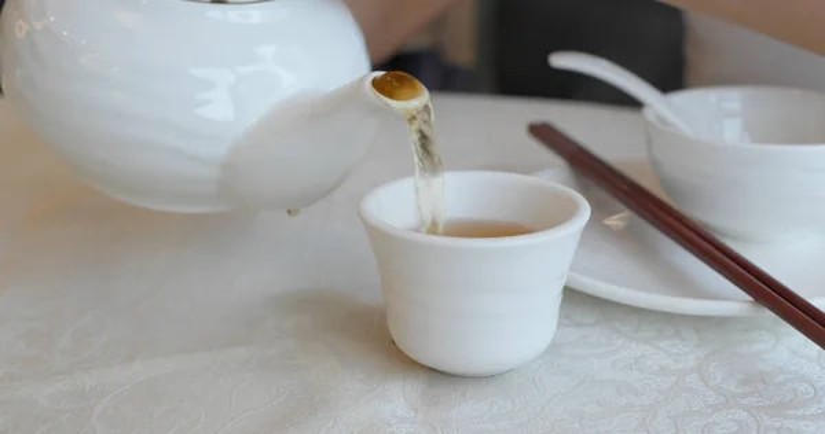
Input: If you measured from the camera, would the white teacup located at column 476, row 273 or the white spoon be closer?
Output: The white teacup.
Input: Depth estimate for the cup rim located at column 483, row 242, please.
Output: 41.0 centimetres.
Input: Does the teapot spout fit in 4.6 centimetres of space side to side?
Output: Yes.
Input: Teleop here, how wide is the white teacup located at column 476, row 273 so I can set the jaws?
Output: 7.2 centimetres.
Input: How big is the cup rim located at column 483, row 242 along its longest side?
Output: 7.2 centimetres.
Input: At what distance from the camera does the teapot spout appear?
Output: 47.0 centimetres.
